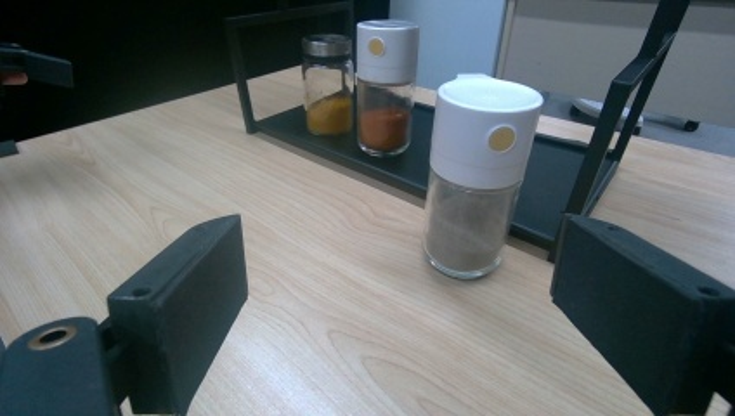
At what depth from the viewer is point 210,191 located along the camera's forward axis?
1.239 ft

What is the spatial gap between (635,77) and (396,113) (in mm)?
217

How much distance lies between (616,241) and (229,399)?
8.11 inches

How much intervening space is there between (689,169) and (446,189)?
1.222 feet

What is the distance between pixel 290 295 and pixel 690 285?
0.237 metres

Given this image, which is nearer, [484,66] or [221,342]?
[221,342]

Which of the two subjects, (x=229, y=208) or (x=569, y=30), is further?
(x=569, y=30)

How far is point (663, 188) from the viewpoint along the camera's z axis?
0.398 m

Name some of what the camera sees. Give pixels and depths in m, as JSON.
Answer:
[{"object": "white-capped orange-spice jar", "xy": [385, 85], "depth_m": 0.378}, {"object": "yellow-spice jar", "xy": [326, 84], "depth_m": 0.445}]

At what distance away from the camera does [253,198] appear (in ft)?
1.210

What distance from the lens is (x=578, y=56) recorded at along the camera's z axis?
1.443 meters

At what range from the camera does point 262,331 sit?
245 millimetres

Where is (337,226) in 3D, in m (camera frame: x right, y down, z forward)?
(-0.027, 0.016, 0.337)

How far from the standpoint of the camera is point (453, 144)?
23.0cm

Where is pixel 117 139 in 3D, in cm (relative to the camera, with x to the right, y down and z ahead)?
(-33.4, -9.2, 50.0)

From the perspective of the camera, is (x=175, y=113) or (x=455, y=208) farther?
(x=175, y=113)

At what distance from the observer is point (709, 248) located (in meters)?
0.319

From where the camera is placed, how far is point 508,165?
229 millimetres
